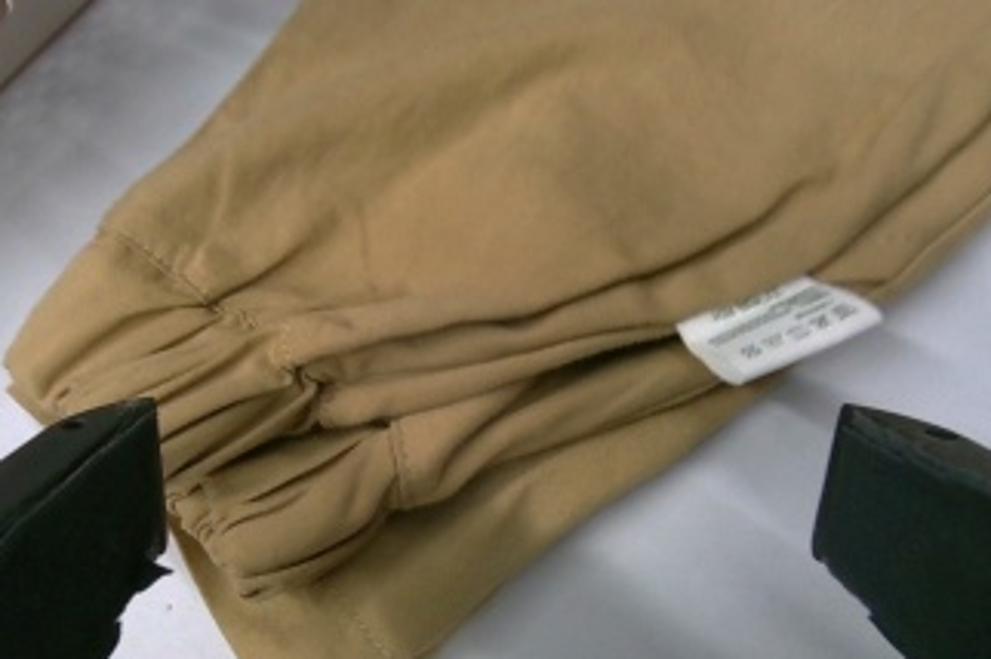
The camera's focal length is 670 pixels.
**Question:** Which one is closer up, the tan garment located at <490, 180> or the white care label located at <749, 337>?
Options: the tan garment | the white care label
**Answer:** the white care label

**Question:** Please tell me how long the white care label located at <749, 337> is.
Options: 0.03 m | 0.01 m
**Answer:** 0.03 m

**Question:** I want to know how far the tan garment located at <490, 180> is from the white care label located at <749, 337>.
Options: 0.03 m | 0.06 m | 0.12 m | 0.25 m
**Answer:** 0.06 m

